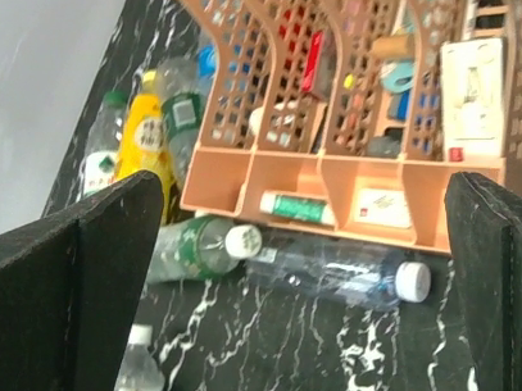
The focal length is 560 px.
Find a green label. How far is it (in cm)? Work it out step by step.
Location: (190, 259)
Endpoints: (193, 220), (196, 277)
Span in pixels = √((196 − 193)² + (277 − 220)²) = 57 px
Physical span ≈ 5.5 cm
Distance from the camera = focal length × physical span / span in pixels = 560 × 5.5 / 57 = 54.0 cm
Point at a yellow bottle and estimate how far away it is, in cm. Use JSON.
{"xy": [145, 155], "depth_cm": 68.5}
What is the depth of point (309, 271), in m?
0.51
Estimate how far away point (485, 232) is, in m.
0.12
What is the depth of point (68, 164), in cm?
86.8
